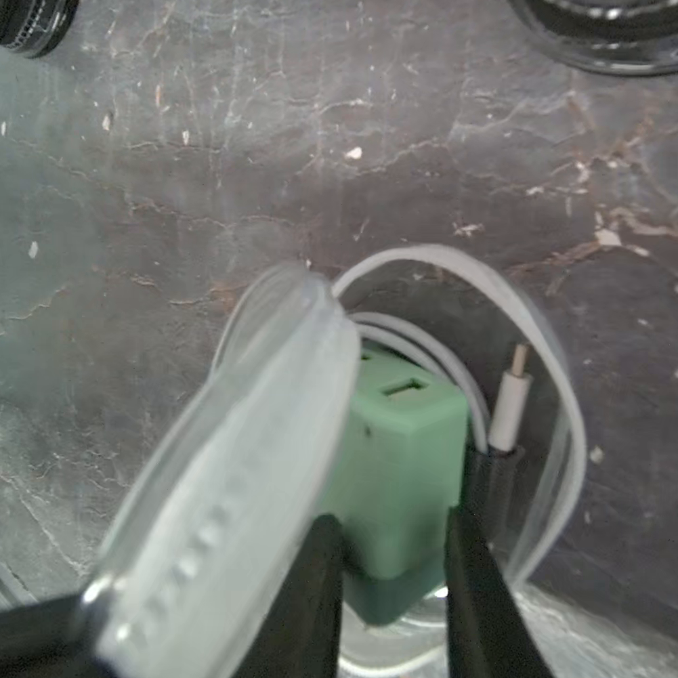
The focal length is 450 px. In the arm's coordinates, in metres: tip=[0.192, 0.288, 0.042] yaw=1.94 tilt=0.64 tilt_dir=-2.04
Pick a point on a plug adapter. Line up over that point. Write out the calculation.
Plug adapter: pixel (399, 454)
Where the gripper would land: (390, 550)
Offset right in the image: about 0.005 m
Offset up in the image: about 0.022 m
Image right, in the arm's axes = (cos(yaw), sin(yaw)) = (cos(1.94), sin(1.94)) = (-0.361, 0.933)
Image up, in the arm's axes = (-sin(yaw), cos(yaw)) = (-0.933, -0.361)
Move = offset right * image right + offset up * image up = 0.005 * (-0.361, 0.933) + 0.022 * (-0.933, -0.361) = (-0.022, -0.003) m
Goal = tip + move = (0.192, 0.288) + (-0.022, -0.003) = (0.170, 0.285) m
Length of the move = sqrt((-0.022)^2 + (-0.003)^2) = 0.022 m
Already lined up (within 0.02 m)? 0.022 >= 0.02, so no
